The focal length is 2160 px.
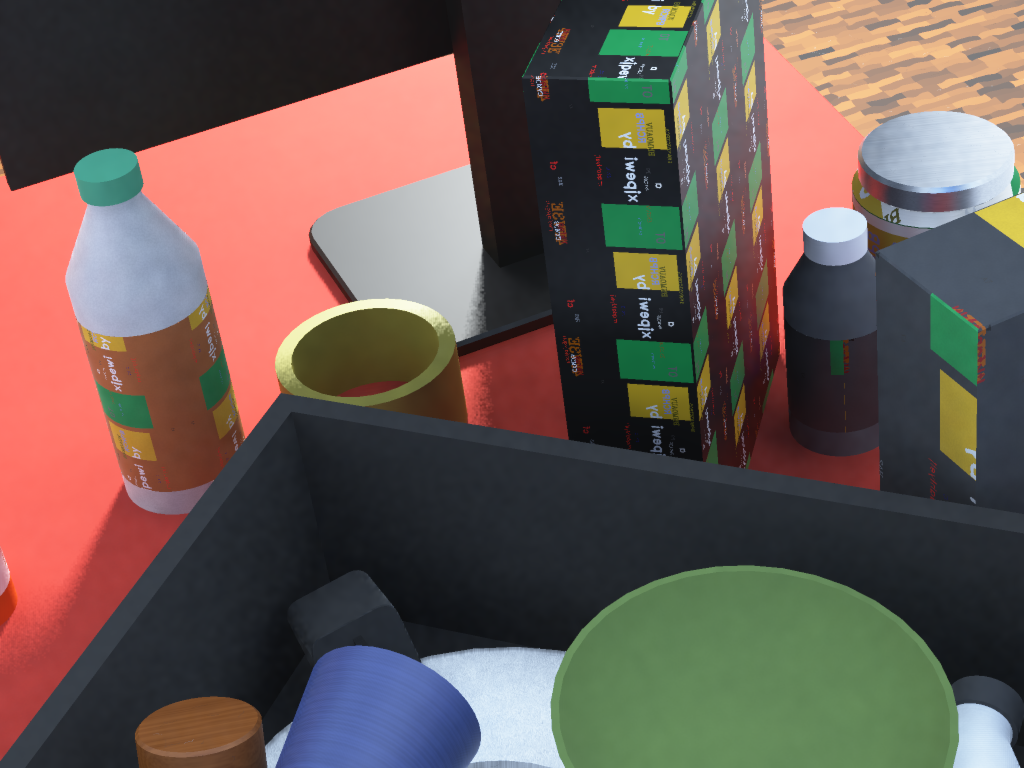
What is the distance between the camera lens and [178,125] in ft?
3.665

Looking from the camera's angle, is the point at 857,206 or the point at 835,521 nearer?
the point at 835,521

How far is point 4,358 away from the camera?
1.219 m

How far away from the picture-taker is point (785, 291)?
103.5 cm

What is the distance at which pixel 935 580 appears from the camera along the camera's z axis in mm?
860

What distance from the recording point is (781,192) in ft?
4.137

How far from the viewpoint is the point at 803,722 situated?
807 millimetres

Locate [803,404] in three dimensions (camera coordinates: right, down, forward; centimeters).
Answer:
(14.2, 1.0, 105.6)

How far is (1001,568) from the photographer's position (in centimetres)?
84.3

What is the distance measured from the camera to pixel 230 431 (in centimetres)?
108.3

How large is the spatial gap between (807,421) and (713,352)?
122 millimetres

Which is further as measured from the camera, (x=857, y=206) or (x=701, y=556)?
(x=857, y=206)

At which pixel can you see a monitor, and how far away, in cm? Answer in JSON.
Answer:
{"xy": [285, 57], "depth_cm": 112.1}

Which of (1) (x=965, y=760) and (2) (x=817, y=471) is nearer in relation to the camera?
(1) (x=965, y=760)

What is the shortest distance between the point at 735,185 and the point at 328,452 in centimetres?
22.0

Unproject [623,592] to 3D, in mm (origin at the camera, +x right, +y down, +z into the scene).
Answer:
(48, 90, 934)

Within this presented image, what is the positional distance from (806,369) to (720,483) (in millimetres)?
183

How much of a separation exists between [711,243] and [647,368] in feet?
0.203
